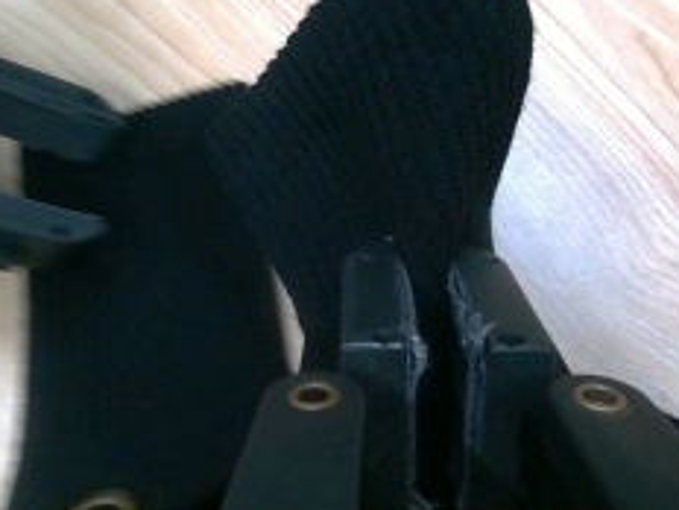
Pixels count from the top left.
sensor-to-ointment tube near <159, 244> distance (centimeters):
No ointment tube in this image
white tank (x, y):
No white tank visible
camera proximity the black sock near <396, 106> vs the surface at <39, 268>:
black sock near <396, 106>
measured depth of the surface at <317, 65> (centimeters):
10.4
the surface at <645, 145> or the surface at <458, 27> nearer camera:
surface at <458, 27>
